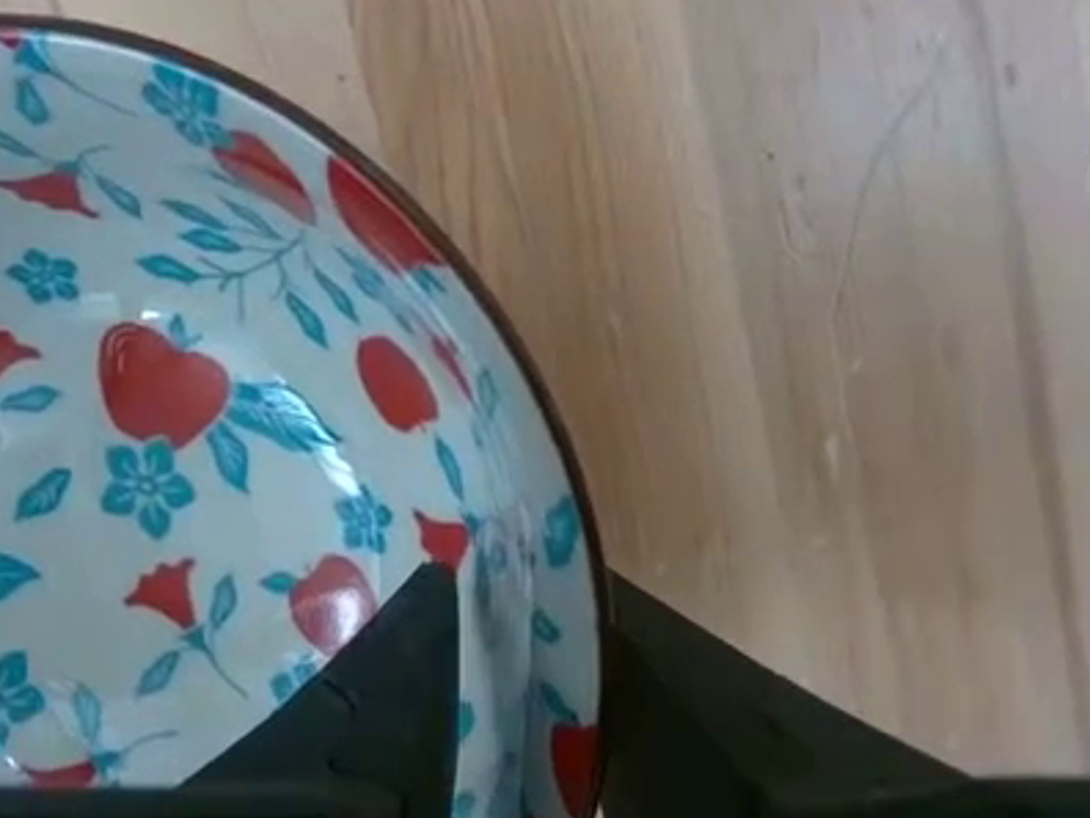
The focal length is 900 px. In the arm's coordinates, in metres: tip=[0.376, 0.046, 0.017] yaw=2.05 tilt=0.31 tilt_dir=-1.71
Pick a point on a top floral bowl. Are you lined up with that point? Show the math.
Top floral bowl: at (59, 395)
Spot straight below the gripper: (543, 534)
Error right in the image ~ -0.073 m
Error up in the image ~ 0.020 m
Image right, in the arm's axes = (cos(yaw), sin(yaw)) = (cos(2.05), sin(2.05)) = (-0.461, 0.887)
Image up, in the arm's axes = (-sin(yaw), cos(yaw)) = (-0.887, -0.461)
Move = error right * image right + error up * image up = -0.073 * (-0.461, 0.887) + 0.020 * (-0.887, -0.461) = (0.016, -0.074) m
Goal = tip + move = (0.376, 0.046) + (0.016, -0.074) = (0.392, -0.028) m
Distance to move = sqrt(0.016**2 + (-0.074)**2) = 0.076 m
Lined up (within 0.02 m)? 0.076 >= 0.02, so no
